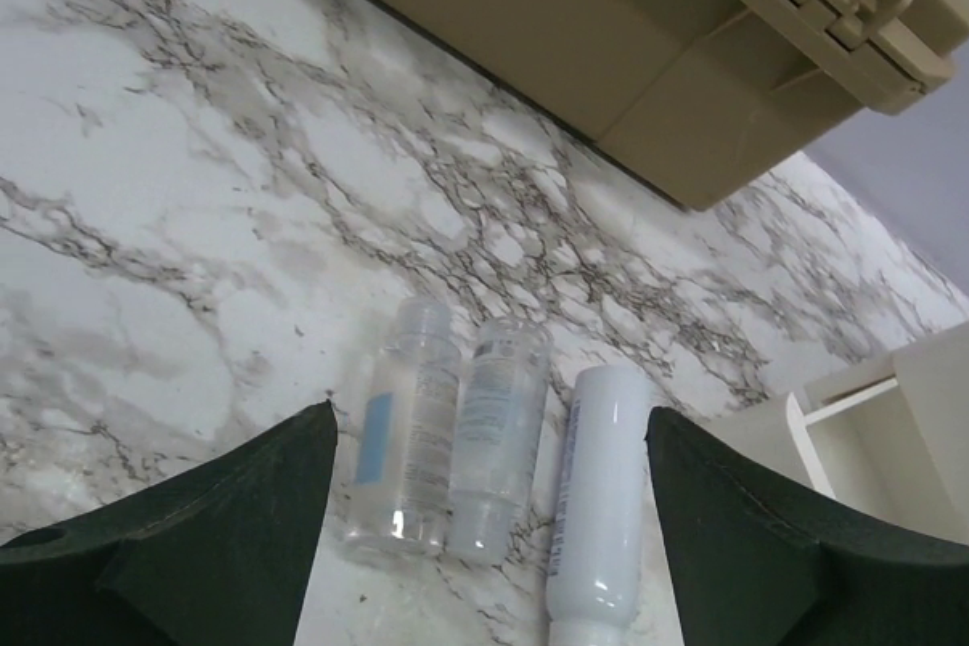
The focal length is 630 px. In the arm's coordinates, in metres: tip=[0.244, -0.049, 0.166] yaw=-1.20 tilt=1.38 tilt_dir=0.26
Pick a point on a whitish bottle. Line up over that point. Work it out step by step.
Whitish bottle: at (402, 482)
Going straight down, the gripper lands at: (323, 531)
Offset right in the image ~ 0.021 m
Offset up in the image ~ 0.015 m
Image right, in the arm's axes = (cos(yaw), sin(yaw)) = (cos(-1.20), sin(-1.20)) = (0.362, -0.932)
Image up, in the arm's axes = (-sin(yaw), cos(yaw)) = (0.932, 0.362)
Move = offset right * image right + offset up * image up = 0.021 * (0.362, -0.932) + 0.015 * (0.932, 0.362) = (0.022, -0.014) m
Target = tip + move = (0.244, -0.049) + (0.022, -0.014) = (0.266, -0.063) m
Distance to move = sqrt(0.022**2 + (-0.014)**2) = 0.026 m
Lined up before the move (within 0.02 m)? 0.026 >= 0.02, so no
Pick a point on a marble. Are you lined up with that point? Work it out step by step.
Marble: at (245, 164)
Going straight down, the gripper lands at: (323, 531)
Offset right in the image ~ -0.066 m
Offset up in the image ~ 0.176 m
Image right, in the arm's axes = (cos(yaw), sin(yaw)) = (cos(-1.20), sin(-1.20)) = (0.362, -0.932)
Image up, in the arm's axes = (-sin(yaw), cos(yaw)) = (0.932, 0.362)
Move = offset right * image right + offset up * image up = -0.066 * (0.362, -0.932) + 0.176 * (0.932, 0.362) = (0.140, 0.125) m
Target = tip + move = (0.244, -0.049) + (0.140, 0.125) = (0.384, 0.076) m
Distance to move = sqrt(0.140**2 + 0.125**2) = 0.188 m
Lined up (within 0.02 m)? 0.188 >= 0.02, so no
